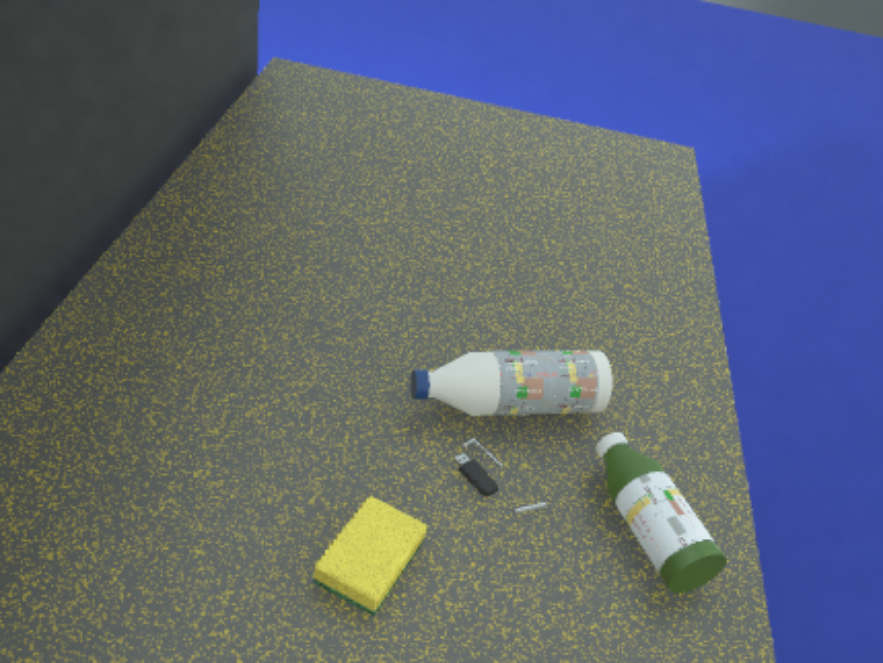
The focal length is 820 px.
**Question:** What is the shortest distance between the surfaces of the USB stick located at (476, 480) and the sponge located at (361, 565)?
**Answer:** about 3.2in

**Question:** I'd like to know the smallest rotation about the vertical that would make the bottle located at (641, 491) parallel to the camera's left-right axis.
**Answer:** about 70 deg

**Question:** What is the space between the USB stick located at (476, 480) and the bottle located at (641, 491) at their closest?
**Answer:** about 4.1in

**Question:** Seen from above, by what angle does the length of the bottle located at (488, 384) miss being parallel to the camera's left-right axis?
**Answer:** about 12 deg

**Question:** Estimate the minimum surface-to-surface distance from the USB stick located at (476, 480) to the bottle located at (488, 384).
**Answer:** about 1.9in

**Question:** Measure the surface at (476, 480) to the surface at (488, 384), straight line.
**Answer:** about 3.9in

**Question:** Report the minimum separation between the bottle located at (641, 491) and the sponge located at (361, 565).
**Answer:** about 7.3in

